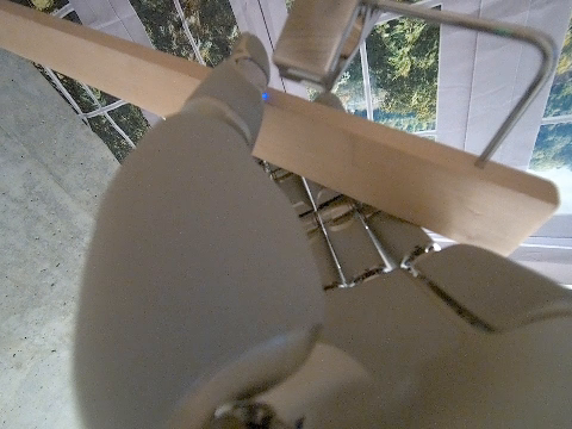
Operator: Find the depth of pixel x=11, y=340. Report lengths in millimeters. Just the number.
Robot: 721
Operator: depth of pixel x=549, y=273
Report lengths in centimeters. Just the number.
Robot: 65.3
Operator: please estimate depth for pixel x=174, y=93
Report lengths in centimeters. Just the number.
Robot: 14.9
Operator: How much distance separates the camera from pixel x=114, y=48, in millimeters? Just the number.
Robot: 151
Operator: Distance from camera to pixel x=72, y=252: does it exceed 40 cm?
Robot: Yes
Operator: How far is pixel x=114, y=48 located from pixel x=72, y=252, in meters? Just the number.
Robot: 0.956
